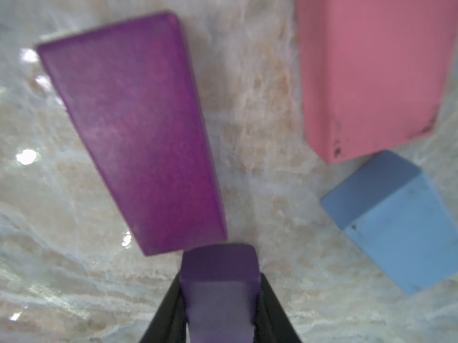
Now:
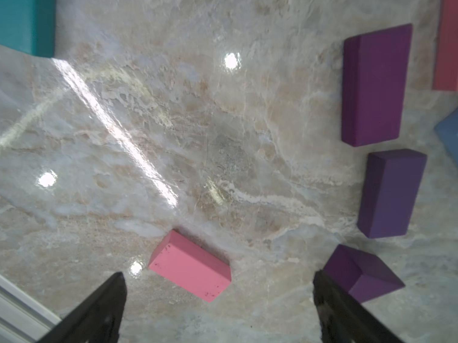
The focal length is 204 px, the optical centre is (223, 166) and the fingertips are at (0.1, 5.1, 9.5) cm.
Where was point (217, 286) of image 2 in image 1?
out of view
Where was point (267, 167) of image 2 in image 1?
[36, 263]
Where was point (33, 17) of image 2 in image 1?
out of view
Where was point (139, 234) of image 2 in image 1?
out of view
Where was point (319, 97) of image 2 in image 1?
[74, 160]
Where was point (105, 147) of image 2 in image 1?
out of view
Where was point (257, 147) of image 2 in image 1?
out of view
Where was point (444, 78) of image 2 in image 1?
[315, 135]
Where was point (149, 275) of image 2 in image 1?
out of view
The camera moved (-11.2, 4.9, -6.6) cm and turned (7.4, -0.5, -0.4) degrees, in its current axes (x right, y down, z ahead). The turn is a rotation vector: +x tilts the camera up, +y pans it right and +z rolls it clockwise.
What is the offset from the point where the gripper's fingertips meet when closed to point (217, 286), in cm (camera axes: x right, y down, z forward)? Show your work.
In image 1: out of view, so can't triangulate
Estimated depth ~ 16.6 cm
Right of the camera ~ -0.4 cm
Down from the camera ~ 9.1 cm
From the fingertips = (right, down, depth) - fingertips = (-0.4, 9.1, 16.6) - (0.1, 5.1, 9.5) = (-0.5, 4.0, 7.1) cm
Is that point where the fingertips would close? no
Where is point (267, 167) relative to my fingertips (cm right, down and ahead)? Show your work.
In image 1: (36, 263)
Lens distortion: small
Corrected for the turn = (36, 263) rotated by (-7.4, 0.5, 0.4) degrees = (25, 295)
Parallax in x = 25 - 267 = -242 px
Pixels from centre = 25 - 223 = -198 px
Depth = (focal length * move right - pixels from centre * move ahead) / parallax = (204 * (-11.2) - (-198) * (-6.6)) / (-242) = (-2284.8 - 1306.8) / (-242) = -3591.6 / (-242) = 14.8 cm
Right of the camera = (x - centre x) * depth / focal length = (267 - 223) * 14.8 / 204 = 3.2 cm
Down from the camera = (y - centre y) * depth / focal length = (167 - 166) * 14.8 / 204 = 0.1 cm
From the fingertips = (right, down, depth) - fingertips = (3.2, 0.1, 14.8) - (0.1, 5.1, 9.5) = (3.1, -5.0, 5.3) cm
Is that point where the fingertips would close? no
